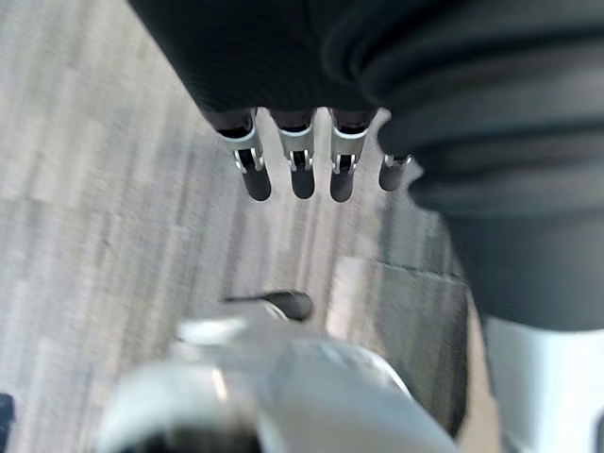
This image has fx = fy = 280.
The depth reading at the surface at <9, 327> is 55.2 centimetres.
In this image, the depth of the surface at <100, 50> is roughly 59.3 centimetres.
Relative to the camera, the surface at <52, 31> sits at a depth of 58.8 centimetres.
